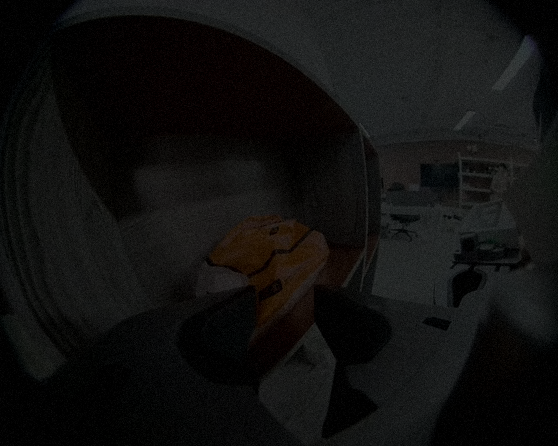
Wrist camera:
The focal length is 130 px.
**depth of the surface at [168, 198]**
Approximately 11.9 centimetres.

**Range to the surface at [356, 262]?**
Approximately 17.7 centimetres.

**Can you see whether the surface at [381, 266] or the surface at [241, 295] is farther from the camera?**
The surface at [381, 266].

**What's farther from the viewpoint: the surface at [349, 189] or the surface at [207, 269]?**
The surface at [349, 189].

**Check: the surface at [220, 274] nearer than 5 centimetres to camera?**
No.

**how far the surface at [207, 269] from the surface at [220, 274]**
Approximately 1.6 centimetres.

